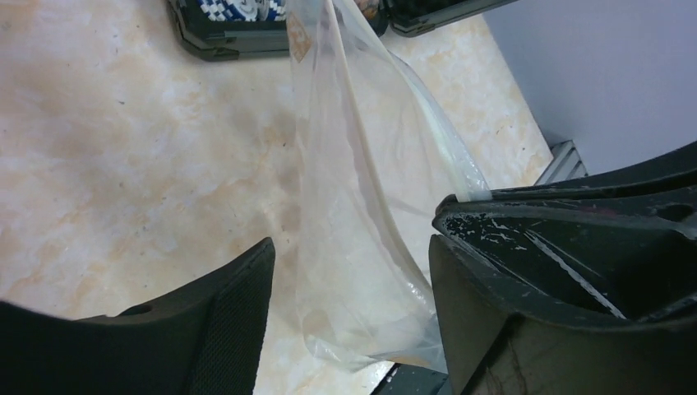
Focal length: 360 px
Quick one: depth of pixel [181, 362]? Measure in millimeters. 66 millimeters
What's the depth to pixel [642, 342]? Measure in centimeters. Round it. 4 centimeters
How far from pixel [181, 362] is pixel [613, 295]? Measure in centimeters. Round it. 15 centimeters
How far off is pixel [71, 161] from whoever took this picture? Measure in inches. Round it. 10 inches
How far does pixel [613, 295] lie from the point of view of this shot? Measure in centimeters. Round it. 13 centimeters
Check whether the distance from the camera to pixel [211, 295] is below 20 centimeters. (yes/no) yes
